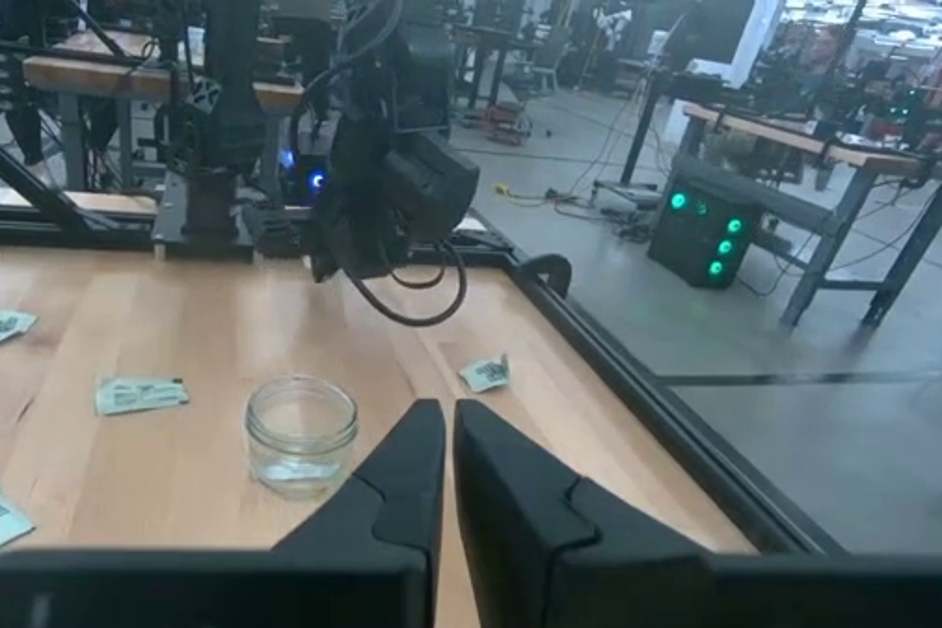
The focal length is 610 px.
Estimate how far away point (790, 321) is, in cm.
316.4
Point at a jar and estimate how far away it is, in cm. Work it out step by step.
Position in the image: (300, 412)
Edges: (300, 375), (300, 496)
Apparent size = 496 − 375 = 121 px
True size ≈ 8.0 cm
Distance from the camera = focal length × true size ÷ apparent size = 610 × 8.0 ÷ 121 = 40.3 cm
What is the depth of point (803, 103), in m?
3.099
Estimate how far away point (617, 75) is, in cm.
447.2
